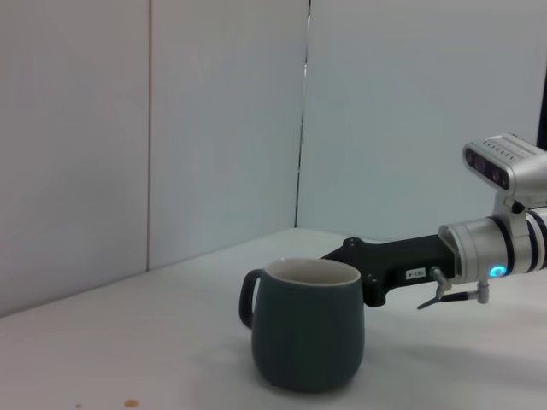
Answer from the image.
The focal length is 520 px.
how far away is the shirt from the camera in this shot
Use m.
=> not in frame
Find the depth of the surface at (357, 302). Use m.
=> 0.408m
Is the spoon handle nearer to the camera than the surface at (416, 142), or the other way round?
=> no spoon handle visible
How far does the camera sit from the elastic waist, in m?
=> not in this picture
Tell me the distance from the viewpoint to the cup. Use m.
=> 0.388m
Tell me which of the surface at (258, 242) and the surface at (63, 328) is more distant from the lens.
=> the surface at (258, 242)
